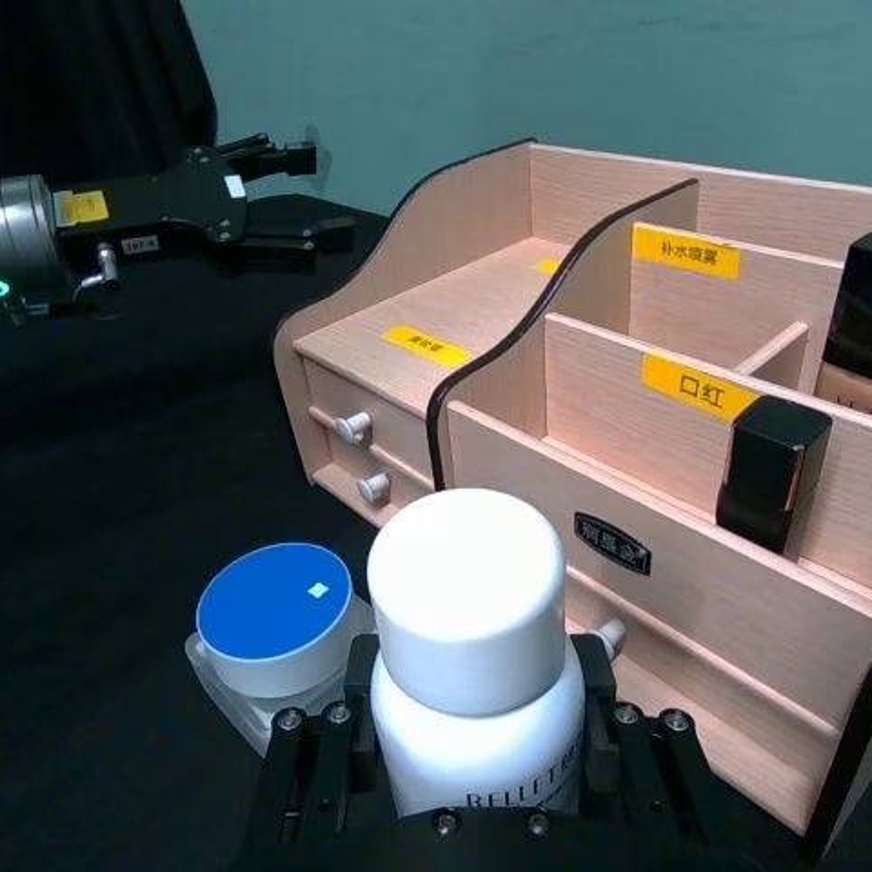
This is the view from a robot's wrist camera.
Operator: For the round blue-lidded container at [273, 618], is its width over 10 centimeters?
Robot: no
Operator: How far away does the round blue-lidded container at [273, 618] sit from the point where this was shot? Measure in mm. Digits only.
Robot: 240
